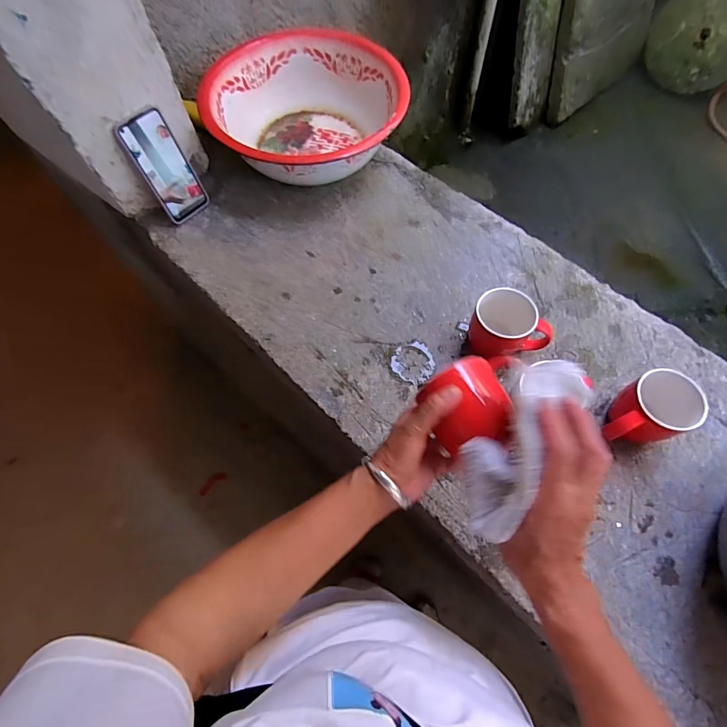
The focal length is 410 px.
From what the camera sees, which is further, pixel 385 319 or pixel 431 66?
pixel 431 66

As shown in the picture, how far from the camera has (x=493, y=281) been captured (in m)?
0.67

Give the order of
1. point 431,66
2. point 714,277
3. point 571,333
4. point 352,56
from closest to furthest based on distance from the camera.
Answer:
point 571,333 → point 352,56 → point 431,66 → point 714,277

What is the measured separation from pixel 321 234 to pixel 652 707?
694 millimetres

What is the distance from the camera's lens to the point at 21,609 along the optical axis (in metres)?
1.45

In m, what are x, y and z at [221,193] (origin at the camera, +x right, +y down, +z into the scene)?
(-0.265, -0.318, 0.759)

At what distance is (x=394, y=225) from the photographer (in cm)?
72.3

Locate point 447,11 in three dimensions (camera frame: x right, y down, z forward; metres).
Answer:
(0.283, -1.184, 1.369)

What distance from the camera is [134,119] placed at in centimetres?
60.3

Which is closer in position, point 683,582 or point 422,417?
point 422,417

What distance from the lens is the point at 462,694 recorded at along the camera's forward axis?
0.27 meters

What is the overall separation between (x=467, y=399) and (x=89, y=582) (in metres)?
1.89

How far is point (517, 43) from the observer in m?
1.67

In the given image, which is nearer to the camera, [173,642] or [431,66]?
[173,642]

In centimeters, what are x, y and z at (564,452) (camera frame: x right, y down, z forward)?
(14.7, 6.5, 29.9)

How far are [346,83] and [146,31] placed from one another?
1.306 ft

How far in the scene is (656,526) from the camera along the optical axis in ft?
1.66

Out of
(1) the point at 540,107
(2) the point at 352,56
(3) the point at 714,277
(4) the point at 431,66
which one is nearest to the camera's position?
(2) the point at 352,56

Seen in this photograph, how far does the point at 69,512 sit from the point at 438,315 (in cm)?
176.3

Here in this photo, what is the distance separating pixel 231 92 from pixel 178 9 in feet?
0.53

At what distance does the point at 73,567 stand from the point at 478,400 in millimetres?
1895

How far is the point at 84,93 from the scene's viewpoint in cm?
54.2

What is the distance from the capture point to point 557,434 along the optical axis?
30.6 centimetres
